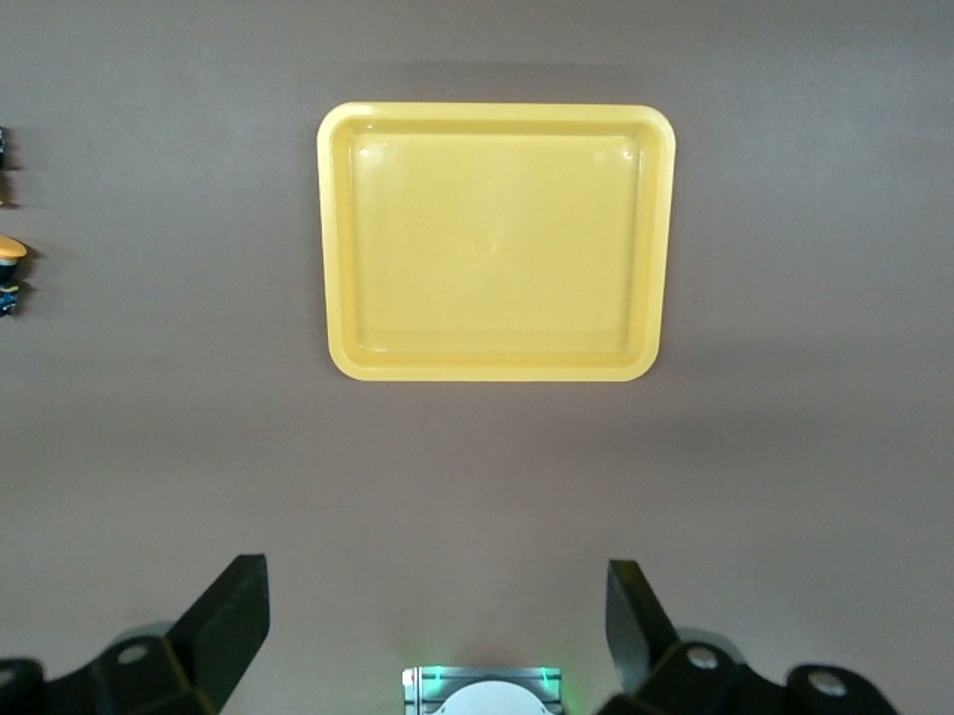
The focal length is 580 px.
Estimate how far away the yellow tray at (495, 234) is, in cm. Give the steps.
Real size ≈ 33.2 cm
Opposite edges: (324, 240), (667, 243)
Size in the image = √((667 − 324)² + (243 − 240)²) = 343 px
Distance from the camera = focal length × real size ÷ size in the image = 580 × 33.2 ÷ 343 = 56.1 cm
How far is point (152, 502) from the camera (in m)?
0.652
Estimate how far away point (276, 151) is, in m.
0.559
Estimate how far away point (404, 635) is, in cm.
69.9
